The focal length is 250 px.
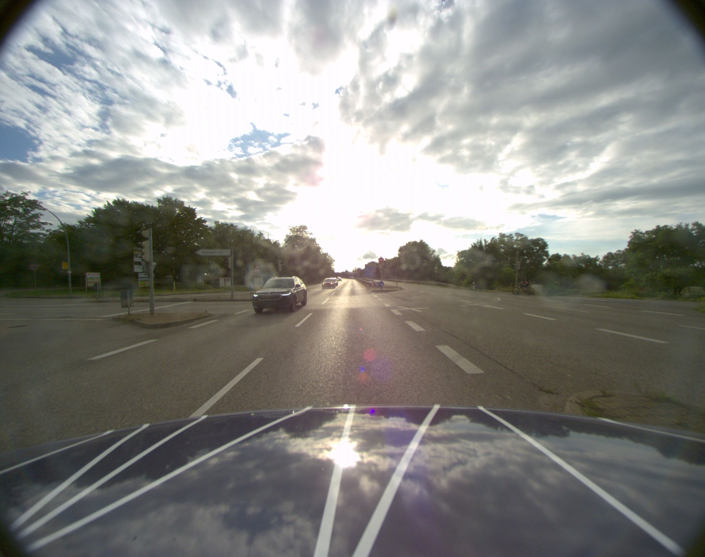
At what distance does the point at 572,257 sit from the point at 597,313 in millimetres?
73716

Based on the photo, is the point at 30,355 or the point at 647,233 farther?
the point at 647,233

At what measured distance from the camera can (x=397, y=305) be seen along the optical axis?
14117mm

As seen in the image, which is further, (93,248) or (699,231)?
(699,231)

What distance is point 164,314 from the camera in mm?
12673

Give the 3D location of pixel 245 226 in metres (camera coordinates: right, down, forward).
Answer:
(-30.96, -15.66, 70.47)

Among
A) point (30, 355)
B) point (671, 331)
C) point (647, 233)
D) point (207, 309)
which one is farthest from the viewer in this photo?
point (647, 233)

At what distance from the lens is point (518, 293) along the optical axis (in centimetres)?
2521

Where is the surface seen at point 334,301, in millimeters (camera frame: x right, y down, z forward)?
(-1279, 1380, 16808)

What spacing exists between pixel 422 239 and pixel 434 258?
30.3 feet

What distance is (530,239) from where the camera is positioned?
47900 millimetres

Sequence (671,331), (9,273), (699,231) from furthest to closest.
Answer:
1. (699,231)
2. (9,273)
3. (671,331)

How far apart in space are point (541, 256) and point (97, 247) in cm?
6611

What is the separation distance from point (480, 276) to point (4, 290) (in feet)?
200

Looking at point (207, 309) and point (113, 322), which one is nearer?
point (113, 322)

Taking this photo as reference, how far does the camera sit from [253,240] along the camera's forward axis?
6938cm

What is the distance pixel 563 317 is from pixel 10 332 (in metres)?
20.9

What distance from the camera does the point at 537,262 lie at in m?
50.5

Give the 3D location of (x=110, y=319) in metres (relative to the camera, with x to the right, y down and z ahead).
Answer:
(-11.35, 1.76, 11.53)

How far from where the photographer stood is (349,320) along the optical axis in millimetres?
9471

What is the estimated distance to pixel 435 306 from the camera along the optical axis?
43.6 feet

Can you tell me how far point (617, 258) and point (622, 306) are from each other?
87720mm

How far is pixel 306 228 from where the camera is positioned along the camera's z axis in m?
70.2
